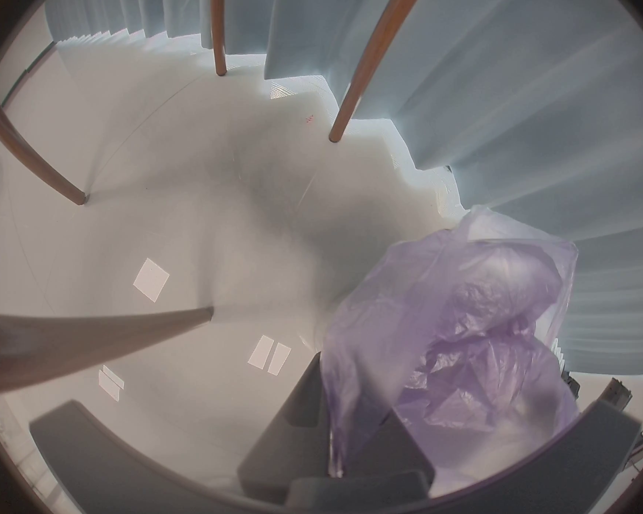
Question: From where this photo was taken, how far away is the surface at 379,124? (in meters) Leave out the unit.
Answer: 0.405

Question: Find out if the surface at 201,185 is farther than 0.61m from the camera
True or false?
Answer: False.

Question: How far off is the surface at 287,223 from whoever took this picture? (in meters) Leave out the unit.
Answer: 0.328

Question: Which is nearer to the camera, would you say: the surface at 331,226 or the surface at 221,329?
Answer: surface at 221,329

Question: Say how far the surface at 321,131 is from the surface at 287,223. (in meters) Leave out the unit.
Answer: 0.228

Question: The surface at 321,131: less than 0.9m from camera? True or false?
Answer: True.

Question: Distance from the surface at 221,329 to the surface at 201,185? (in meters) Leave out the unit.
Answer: 0.251

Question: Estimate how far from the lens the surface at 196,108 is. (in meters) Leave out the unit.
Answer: 0.304

